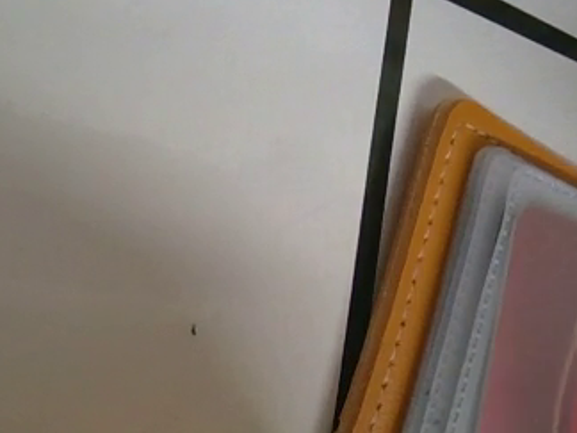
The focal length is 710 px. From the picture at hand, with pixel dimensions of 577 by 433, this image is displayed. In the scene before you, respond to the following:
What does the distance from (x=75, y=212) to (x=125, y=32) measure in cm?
2.1

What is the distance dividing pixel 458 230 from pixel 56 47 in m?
0.06

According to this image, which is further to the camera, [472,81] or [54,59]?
[472,81]

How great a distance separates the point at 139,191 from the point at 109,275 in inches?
0.40

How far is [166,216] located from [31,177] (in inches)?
0.62

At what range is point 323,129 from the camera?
3.75 inches

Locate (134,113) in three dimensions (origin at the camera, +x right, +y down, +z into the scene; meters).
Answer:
(-0.017, -0.012, 0.081)

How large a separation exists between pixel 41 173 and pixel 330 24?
0.142ft

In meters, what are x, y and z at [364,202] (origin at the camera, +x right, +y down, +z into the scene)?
(0.011, -0.002, 0.099)

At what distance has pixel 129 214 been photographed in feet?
0.27

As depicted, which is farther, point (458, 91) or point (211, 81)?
point (458, 91)

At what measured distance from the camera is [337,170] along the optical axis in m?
0.10

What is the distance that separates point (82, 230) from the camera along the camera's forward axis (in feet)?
0.26

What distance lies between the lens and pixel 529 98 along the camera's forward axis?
0.386 ft

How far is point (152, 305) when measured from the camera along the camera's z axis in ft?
0.27

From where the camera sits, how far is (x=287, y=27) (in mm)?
92

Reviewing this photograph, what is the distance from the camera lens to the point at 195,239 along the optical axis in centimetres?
8.5

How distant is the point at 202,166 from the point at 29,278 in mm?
24

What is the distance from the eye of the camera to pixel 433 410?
92 mm

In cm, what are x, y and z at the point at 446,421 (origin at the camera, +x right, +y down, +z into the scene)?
(2.1, 2.8, 9.3)
